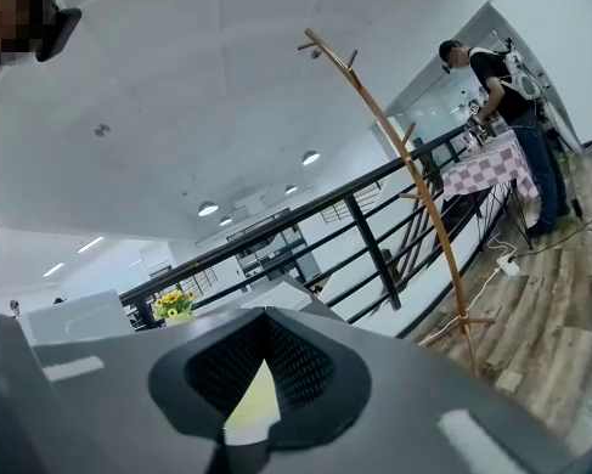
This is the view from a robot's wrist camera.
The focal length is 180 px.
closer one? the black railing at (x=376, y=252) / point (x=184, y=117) black railing at (x=376, y=252)
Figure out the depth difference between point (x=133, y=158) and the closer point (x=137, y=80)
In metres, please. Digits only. 1.21
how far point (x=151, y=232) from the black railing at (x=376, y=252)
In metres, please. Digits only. 4.57
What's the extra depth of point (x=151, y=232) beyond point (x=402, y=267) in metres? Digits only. 0.60
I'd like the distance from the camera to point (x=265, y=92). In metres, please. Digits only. 3.03
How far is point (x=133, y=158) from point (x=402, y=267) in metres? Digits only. 5.41
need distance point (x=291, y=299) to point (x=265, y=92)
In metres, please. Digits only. 4.01
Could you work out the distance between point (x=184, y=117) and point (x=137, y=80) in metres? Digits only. 1.15
